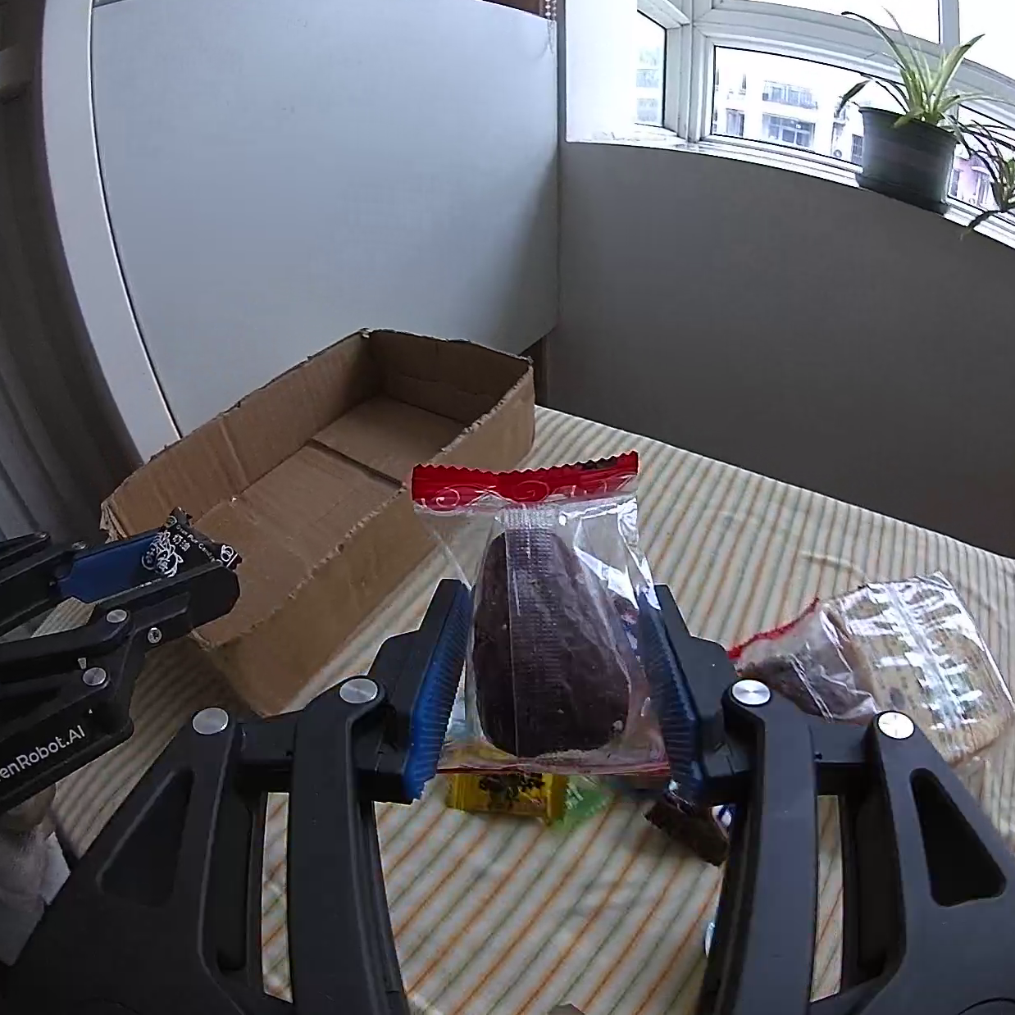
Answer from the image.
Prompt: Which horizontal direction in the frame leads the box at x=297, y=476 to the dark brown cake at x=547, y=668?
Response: Right.

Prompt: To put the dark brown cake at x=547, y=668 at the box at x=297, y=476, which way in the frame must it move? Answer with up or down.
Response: Up.

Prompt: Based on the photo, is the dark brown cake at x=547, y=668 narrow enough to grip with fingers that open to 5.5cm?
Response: Yes.

